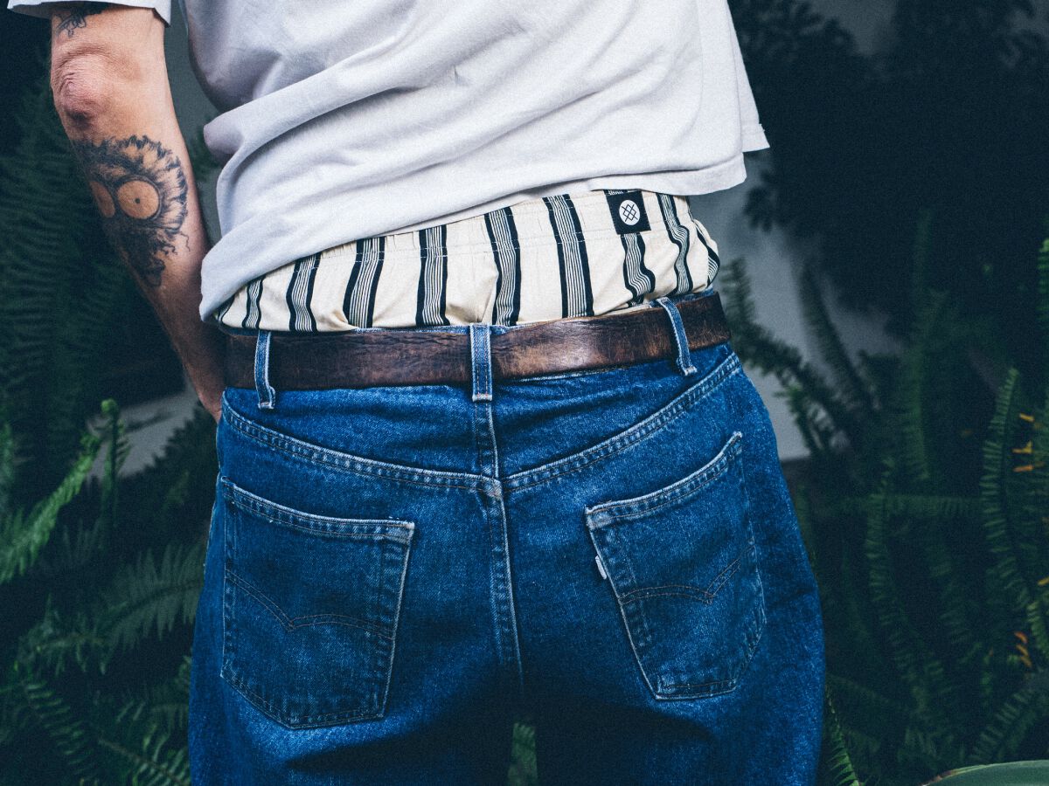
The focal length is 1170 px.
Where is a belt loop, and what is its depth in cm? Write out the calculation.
Location: (677, 335)
Edges: (666, 295), (689, 373)
Span in pixels = √((689 − 666)² + (373 − 295)²) = 81 px
True span ≈ 5.8 cm
Depth = focal length × true span ÷ span in pixels = 1170 × 5.8 ÷ 81 = 83.8 cm
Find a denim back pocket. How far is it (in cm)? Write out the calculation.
Location: (686, 576)
Edges: (682, 478), (692, 696)
Span in pixels = √((692 − 682)² + (696 − 478)²) = 218 px
True span ≈ 15.6 cm
Depth = focal length × true span ÷ span in pixels = 1170 × 15.6 ÷ 218 = 83.7 cm
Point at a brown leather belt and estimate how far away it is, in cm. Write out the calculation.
Location: (456, 355)
Edges: (225, 368), (725, 330)
Span in pixels = √((725 − 225)² + (368 − 330)²) = 501 px
True span ≈ 34.6 cm
Depth = focal length × true span ÷ span in pixels = 1170 × 34.6 ÷ 501 = 80.8 cm
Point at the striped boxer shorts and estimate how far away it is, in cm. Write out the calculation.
Location: (494, 269)
Edges: (213, 315), (712, 240)
Span in pixels = √((712 − 213)² + (315 − 240)²) = 505 px
True span ≈ 35.3 cm
Depth = focal length × true span ÷ span in pixels = 1170 × 35.3 ÷ 505 = 81.8 cm
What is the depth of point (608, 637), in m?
0.822
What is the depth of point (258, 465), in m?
0.824
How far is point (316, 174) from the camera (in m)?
0.825
